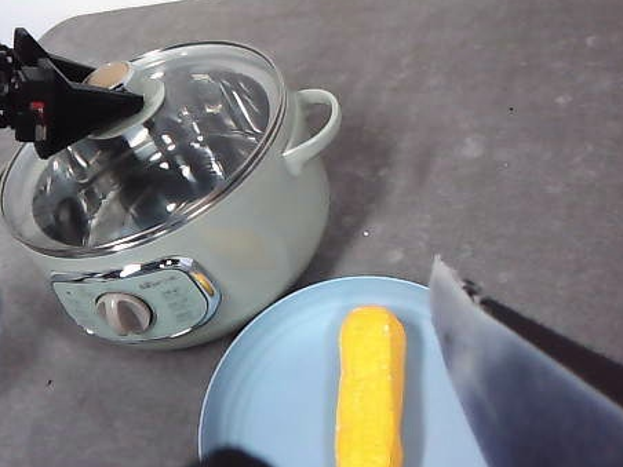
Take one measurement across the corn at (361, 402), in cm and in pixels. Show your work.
Physical span: about 3.8 cm
Opposite edges: (337, 402), (403, 404)
Span in pixels = sqrt((403 - 337)^2 + (404 - 402)^2) = 66 px
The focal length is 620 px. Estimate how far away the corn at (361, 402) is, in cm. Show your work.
Depth = focal length * physical span / span in pixels = 620 * 3.8 / 66 = 35.7 cm
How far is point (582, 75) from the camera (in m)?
0.54
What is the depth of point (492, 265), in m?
0.44
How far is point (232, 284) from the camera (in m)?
0.43
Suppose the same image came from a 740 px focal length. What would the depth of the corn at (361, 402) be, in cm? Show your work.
Depth = focal length * physical span / span in pixels = 740 * 3.8 / 66 = 42.6 cm
